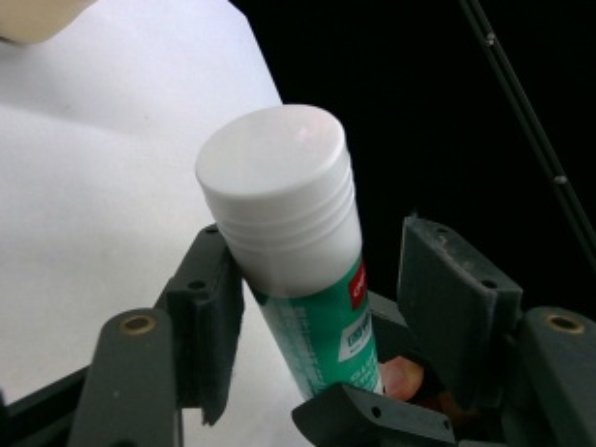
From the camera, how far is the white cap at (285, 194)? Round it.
3 inches
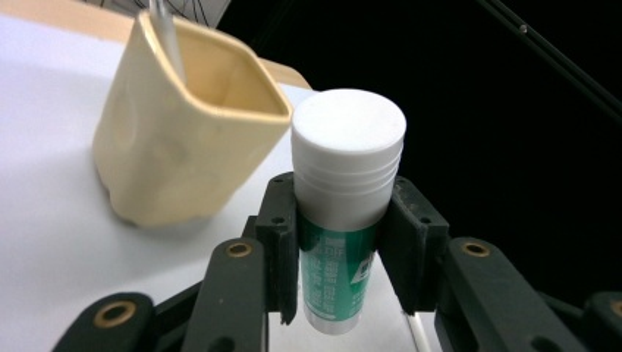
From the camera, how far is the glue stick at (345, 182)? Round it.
3 inches
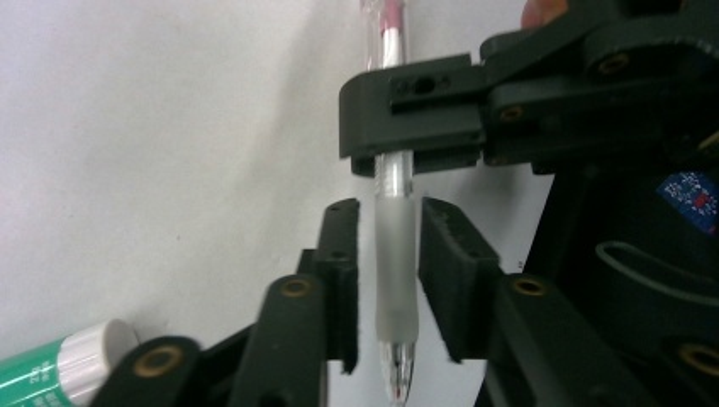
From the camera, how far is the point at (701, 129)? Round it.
4 inches
